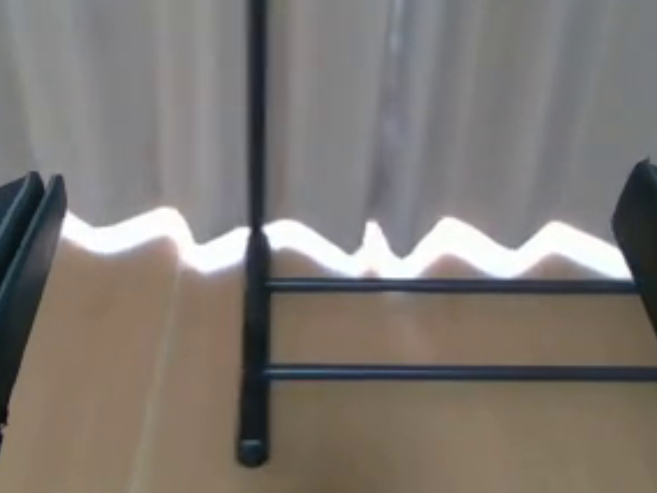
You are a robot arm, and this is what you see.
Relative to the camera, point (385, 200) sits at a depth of 106.7 cm.
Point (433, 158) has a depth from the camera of 102.7 cm.
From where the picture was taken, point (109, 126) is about 99.4 cm away.
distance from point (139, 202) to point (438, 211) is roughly 43.8 cm
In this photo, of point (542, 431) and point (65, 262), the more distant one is point (65, 262).
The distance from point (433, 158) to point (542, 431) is 37.3 cm.
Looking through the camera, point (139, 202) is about 110.2 cm away.
